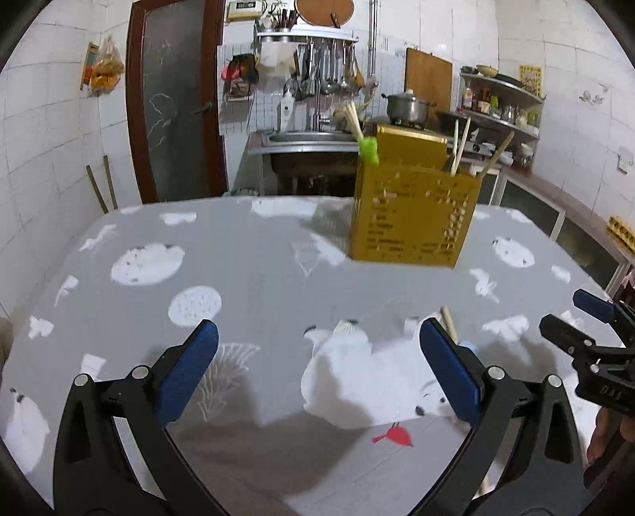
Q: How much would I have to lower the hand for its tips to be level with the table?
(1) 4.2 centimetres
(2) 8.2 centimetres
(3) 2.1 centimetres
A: 2
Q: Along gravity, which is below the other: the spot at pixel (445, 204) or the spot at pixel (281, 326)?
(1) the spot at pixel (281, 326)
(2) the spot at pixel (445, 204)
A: 1
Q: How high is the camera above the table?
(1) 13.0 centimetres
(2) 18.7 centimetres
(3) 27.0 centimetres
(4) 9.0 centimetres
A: 2
